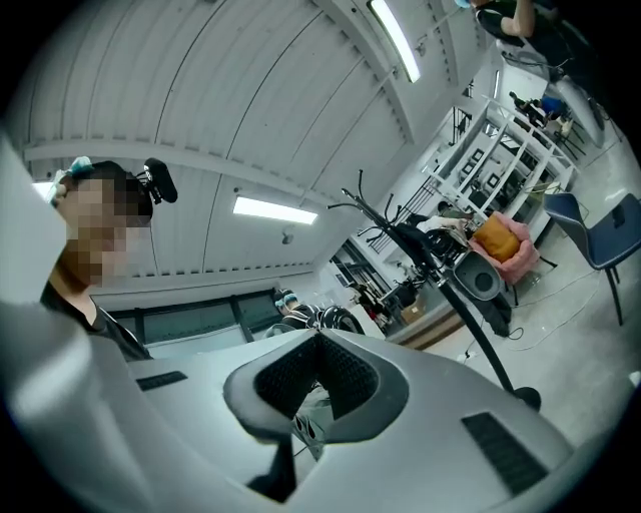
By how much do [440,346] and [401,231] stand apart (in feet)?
7.011

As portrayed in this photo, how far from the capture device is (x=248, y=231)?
211.1cm

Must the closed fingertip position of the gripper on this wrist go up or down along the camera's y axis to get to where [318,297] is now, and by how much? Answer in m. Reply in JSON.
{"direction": "down", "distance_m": 0.758}

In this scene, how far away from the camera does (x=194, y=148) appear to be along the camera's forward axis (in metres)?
0.964

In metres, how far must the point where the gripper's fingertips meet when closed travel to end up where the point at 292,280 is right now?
3.365

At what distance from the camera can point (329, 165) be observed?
1991 mm

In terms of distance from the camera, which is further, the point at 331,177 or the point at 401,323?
the point at 401,323

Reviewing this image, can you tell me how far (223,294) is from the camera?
246.0cm

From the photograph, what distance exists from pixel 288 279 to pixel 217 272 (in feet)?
4.917

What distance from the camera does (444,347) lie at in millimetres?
1523

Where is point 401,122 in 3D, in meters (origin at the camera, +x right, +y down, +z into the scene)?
(1.376, -2.236, 1.893)

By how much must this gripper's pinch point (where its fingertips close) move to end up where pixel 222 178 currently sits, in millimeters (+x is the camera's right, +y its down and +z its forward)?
(-1020, -857, 1240)

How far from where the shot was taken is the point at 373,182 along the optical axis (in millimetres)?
2814

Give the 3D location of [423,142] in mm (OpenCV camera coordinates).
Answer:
(2179, -2363, 2389)

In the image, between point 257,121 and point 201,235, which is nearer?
point 257,121

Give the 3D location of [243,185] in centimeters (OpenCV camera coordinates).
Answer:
(-87.5, -79.4, 155.2)

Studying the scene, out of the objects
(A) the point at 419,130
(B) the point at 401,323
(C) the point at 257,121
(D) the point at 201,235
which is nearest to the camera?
(C) the point at 257,121

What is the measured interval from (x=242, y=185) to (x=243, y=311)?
2178 millimetres

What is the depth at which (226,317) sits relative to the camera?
2323 millimetres

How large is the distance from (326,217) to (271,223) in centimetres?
108.9

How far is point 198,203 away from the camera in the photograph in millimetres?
1371

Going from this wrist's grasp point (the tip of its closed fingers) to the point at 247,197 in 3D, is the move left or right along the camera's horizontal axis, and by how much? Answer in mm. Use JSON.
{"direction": "left", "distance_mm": 703}

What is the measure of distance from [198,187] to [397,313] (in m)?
4.321

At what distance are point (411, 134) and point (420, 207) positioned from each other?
408.1cm

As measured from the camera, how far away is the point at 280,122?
4.032 ft

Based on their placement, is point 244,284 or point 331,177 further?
point 244,284

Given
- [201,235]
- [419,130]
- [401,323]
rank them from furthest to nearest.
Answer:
[401,323]
[419,130]
[201,235]
